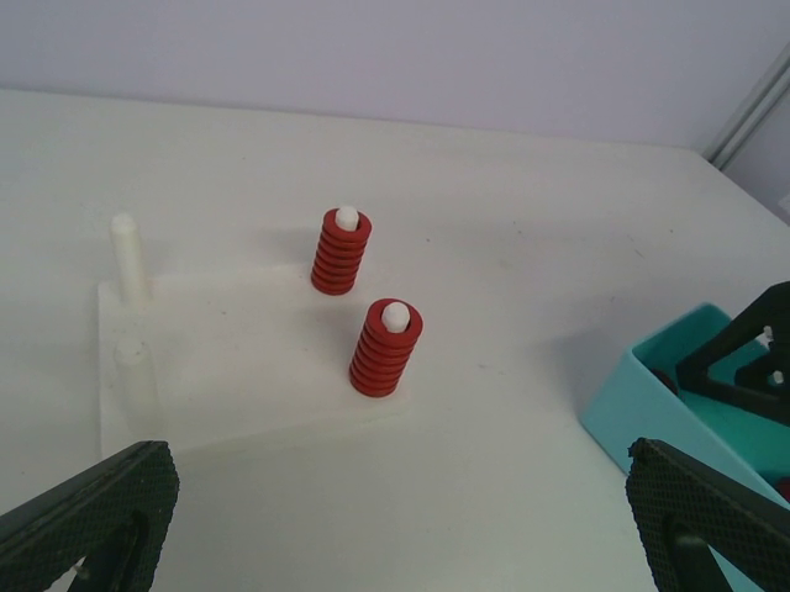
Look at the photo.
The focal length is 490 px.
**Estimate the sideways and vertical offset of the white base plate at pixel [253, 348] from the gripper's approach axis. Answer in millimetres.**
81 mm to the left, then 72 mm down

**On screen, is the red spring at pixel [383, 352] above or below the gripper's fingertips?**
Above

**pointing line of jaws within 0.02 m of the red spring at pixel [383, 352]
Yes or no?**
No

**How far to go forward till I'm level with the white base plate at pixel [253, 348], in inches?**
6.6 in

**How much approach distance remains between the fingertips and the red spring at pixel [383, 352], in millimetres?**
141 mm

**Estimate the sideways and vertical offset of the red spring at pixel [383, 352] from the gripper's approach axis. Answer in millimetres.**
6 mm to the left, then 58 mm down

